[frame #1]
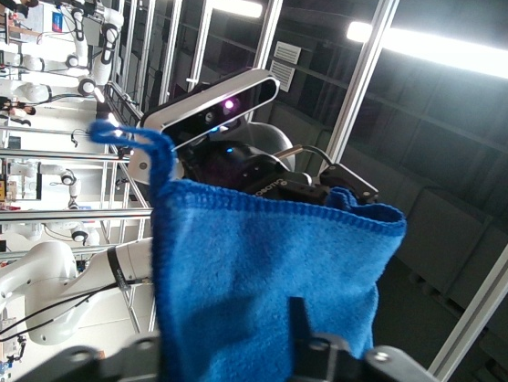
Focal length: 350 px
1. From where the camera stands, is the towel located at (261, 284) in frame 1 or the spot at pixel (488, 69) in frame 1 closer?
The towel located at (261, 284) in frame 1.
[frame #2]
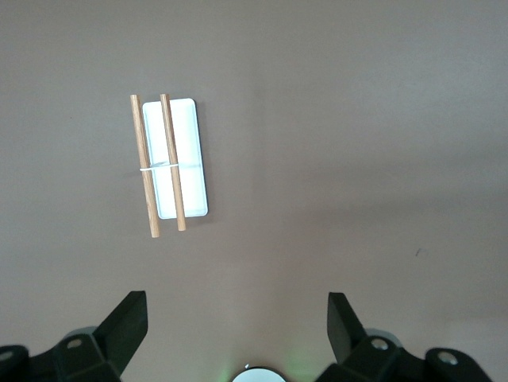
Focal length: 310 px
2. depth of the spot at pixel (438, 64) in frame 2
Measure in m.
0.601 m.
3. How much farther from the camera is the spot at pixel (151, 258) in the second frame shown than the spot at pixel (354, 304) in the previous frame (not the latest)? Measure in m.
0.531 m.
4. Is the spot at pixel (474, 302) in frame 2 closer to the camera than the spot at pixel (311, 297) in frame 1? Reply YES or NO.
NO.
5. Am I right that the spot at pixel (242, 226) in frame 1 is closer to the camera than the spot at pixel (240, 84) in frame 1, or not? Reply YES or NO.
YES.
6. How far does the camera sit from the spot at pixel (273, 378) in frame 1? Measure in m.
0.129 m.
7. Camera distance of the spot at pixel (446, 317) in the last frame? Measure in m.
0.691 m.
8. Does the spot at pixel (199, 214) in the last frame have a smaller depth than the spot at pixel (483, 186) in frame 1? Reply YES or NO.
YES.
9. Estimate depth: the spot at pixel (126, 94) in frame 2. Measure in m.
0.622 m.
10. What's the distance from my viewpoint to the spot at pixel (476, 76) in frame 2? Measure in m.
0.603 m.
